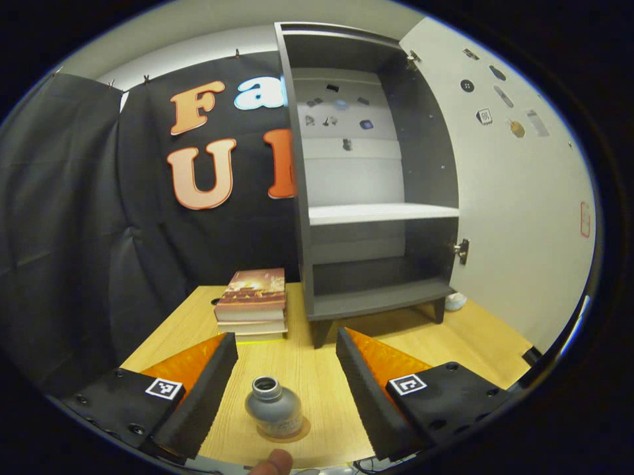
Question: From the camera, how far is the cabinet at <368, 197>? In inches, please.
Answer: 28.1in

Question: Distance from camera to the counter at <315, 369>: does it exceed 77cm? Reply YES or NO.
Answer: NO

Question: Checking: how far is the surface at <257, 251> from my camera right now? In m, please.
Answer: 0.884m

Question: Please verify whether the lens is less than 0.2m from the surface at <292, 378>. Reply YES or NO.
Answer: NO

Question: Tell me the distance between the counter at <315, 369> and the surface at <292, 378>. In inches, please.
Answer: 2.2in

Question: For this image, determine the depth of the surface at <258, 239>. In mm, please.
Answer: 874mm

